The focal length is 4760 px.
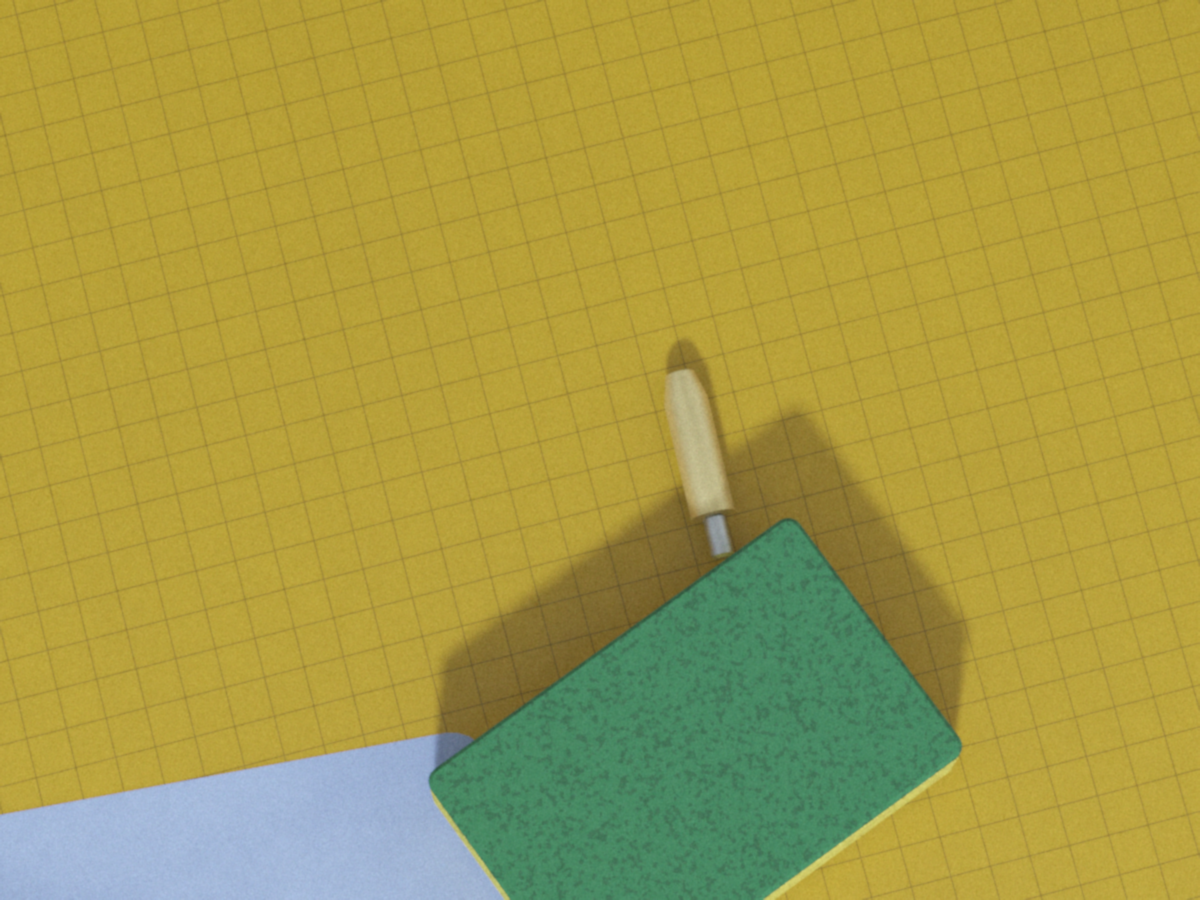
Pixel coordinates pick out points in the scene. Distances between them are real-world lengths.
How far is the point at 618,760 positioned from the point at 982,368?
0.141 metres

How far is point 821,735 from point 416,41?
20.9cm

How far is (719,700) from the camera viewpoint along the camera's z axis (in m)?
1.140

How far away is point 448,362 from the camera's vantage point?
118.9 centimetres

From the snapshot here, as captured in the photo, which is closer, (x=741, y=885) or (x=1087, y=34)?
(x=741, y=885)

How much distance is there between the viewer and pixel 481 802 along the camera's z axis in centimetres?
113.5

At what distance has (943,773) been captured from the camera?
3.799 feet

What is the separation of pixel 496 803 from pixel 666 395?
115mm

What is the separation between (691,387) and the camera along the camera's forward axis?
1.177m

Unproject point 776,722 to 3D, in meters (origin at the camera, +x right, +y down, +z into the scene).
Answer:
(0.042, 0.065, 1.139)

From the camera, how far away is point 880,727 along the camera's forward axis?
113.9cm

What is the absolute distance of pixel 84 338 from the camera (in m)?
1.190

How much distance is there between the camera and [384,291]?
46.93 inches

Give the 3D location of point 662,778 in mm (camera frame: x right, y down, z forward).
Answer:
(15, 79, 1137)

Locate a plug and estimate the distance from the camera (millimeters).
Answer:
(699, 458), 1173 millimeters
